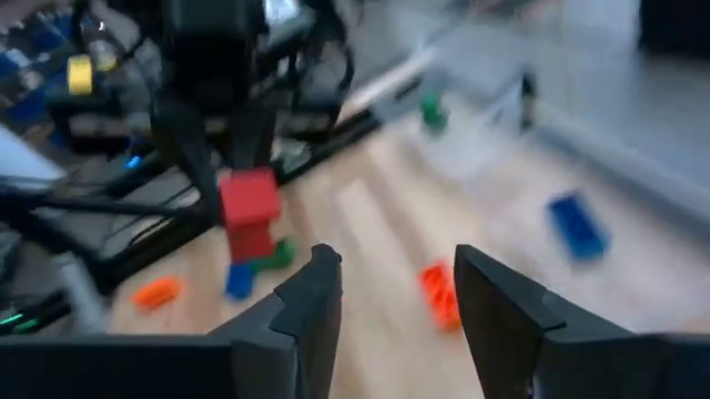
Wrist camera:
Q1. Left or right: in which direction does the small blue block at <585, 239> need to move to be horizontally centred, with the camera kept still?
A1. left

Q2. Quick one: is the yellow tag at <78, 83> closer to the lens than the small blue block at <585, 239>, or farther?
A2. closer

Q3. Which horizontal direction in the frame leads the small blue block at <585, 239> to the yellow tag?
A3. left

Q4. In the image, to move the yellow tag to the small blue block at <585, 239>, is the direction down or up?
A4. down

